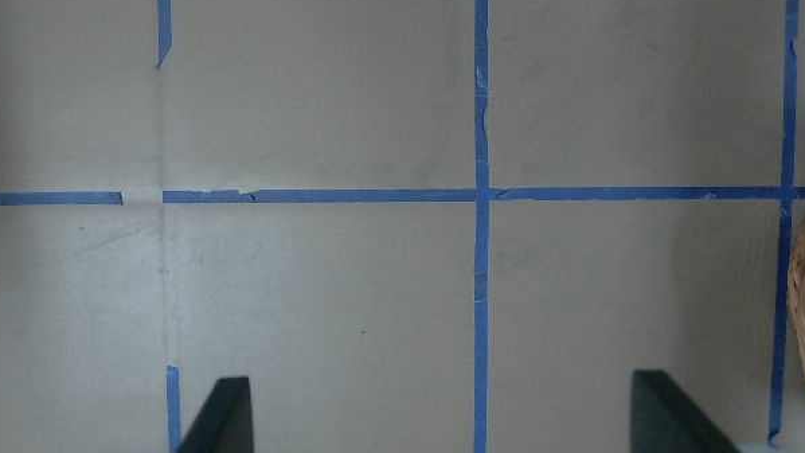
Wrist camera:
Input: Determine if the end effector, advanced 20 cm along its pointing direction, would still be short of the shallow oval light-brown wicker basket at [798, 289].
Output: Yes.
Input: how far is the shallow oval light-brown wicker basket off the gripper centerline, left or right? [cm]
Output: Right by 28.6 cm.
